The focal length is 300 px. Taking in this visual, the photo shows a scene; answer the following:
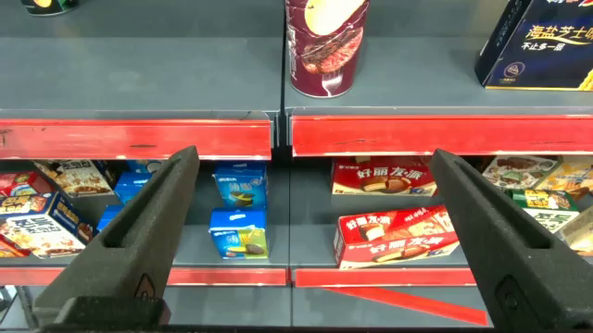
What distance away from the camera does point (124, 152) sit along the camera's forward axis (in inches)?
10.87

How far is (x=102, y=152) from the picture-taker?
0.274 metres

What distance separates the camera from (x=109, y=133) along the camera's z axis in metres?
0.270
